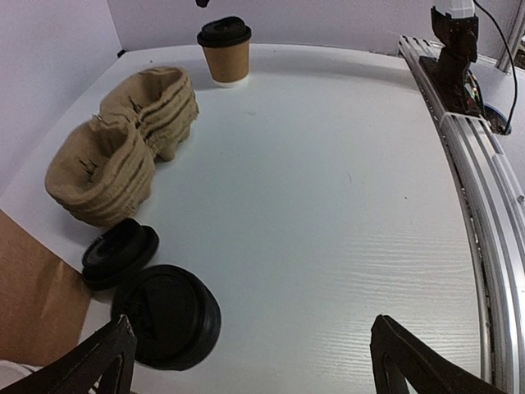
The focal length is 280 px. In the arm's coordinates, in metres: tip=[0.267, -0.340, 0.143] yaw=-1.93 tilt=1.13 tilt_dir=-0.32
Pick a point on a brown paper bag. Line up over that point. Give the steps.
Brown paper bag: pixel (44, 295)
Where the gripper would land: (268, 363)
Offset right in the image: about -0.187 m
Offset up in the image: about 0.028 m
Image right, in the arm's axes = (cos(yaw), sin(yaw)) = (cos(-1.93), sin(-1.93)) = (-0.352, -0.936)
Image up, in the arm's axes = (-sin(yaw), cos(yaw)) = (0.936, -0.352)
Move = offset right * image right + offset up * image up = -0.187 * (-0.352, -0.936) + 0.028 * (0.936, -0.352) = (0.092, 0.165) m
Target = tip + move = (0.267, -0.340) + (0.092, 0.165) = (0.359, -0.175) m
Length of the move = sqrt(0.092^2 + 0.165^2) = 0.189 m
Lined up already (within 0.02 m)? 0.189 >= 0.02, so no
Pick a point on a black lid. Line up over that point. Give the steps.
Black lid: pixel (226, 32)
Where the gripper would land: (268, 363)
Offset right in the image: about -0.045 m
Offset up in the image: about 0.410 m
Image right, in the arm's axes = (cos(yaw), sin(yaw)) = (cos(-1.93), sin(-1.93)) = (-0.352, -0.936)
Image up, in the arm's axes = (-sin(yaw), cos(yaw)) = (0.936, -0.352)
Move = offset right * image right + offset up * image up = -0.045 * (-0.352, -0.936) + 0.410 * (0.936, -0.352) = (0.400, -0.102) m
Target = tip + move = (0.267, -0.340) + (0.400, -0.102) = (0.667, -0.442) m
Length of the move = sqrt(0.400^2 + (-0.102)^2) = 0.413 m
Lined up already (within 0.02 m)? 0.413 >= 0.02, so no
